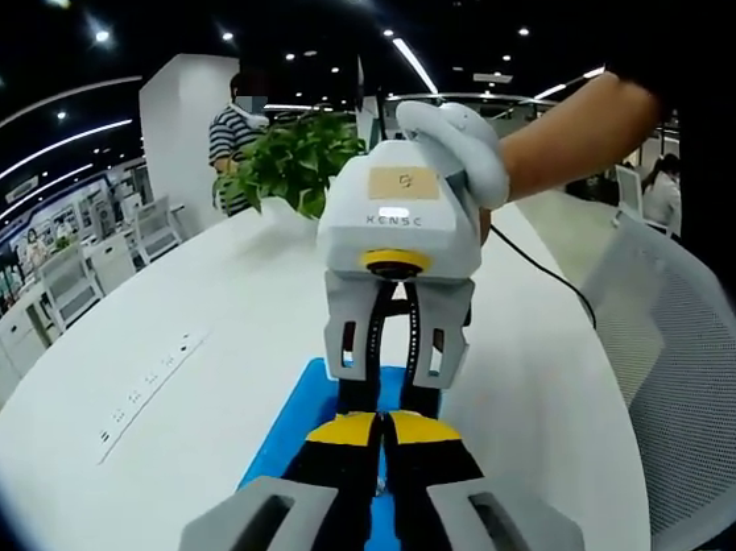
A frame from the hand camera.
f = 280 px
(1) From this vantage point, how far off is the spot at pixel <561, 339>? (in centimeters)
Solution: Approx. 29.2 cm
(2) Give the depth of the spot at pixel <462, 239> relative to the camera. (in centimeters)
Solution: Approx. 9.4 cm
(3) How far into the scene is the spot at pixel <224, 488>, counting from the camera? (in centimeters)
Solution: Approx. 17.2 cm
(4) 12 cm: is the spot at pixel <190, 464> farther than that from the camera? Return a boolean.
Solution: True
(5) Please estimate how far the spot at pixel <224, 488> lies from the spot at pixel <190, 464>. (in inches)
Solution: Approx. 2.1 in
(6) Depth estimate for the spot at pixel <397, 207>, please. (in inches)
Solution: Approx. 3.7 in
